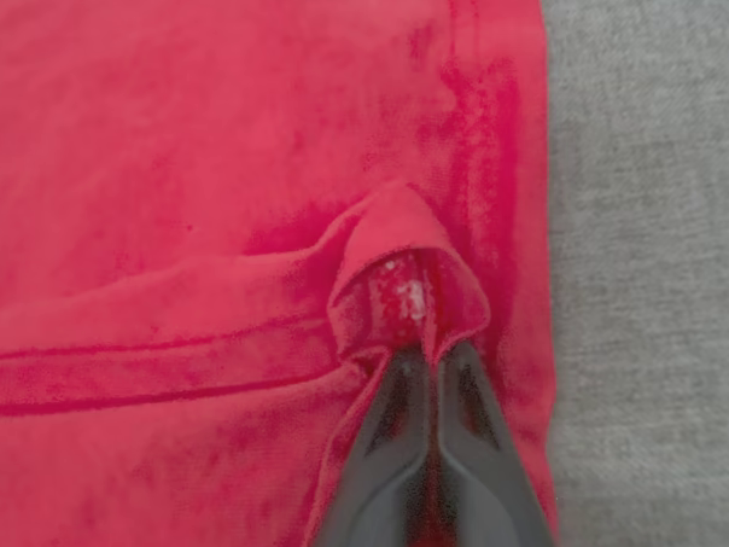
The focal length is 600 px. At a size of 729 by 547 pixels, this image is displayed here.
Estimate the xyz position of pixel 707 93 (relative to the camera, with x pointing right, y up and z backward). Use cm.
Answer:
(6.4, 3.3, -10.4)

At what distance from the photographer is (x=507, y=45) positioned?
0.11 metres

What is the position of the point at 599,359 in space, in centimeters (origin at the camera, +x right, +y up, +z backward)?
(3.8, -1.4, -9.4)

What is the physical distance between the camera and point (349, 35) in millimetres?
118

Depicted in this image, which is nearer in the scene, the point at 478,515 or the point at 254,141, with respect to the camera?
the point at 478,515

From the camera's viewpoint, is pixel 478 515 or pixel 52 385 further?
pixel 52 385

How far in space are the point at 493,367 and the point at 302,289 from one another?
35 mm

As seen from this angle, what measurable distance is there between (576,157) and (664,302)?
3.0cm

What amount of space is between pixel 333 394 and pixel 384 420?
17 millimetres

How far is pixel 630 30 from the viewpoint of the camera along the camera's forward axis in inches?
4.43

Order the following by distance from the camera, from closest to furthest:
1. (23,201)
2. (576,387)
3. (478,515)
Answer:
1. (478,515)
2. (576,387)
3. (23,201)

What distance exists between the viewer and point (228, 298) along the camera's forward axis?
105 millimetres

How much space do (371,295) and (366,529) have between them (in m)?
0.04

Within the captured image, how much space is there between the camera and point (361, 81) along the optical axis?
11.4 centimetres

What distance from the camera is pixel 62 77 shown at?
0.14 metres

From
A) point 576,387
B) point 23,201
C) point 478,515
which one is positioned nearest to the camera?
point 478,515

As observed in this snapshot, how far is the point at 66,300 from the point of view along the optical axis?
0.12 m

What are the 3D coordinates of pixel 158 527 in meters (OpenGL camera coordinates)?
(-0.033, -0.040, -0.099)

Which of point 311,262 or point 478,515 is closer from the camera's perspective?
point 478,515

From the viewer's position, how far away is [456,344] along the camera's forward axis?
93 mm

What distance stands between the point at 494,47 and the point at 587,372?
0.206ft

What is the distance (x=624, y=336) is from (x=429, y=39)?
0.07 metres

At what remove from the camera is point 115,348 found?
0.11 m
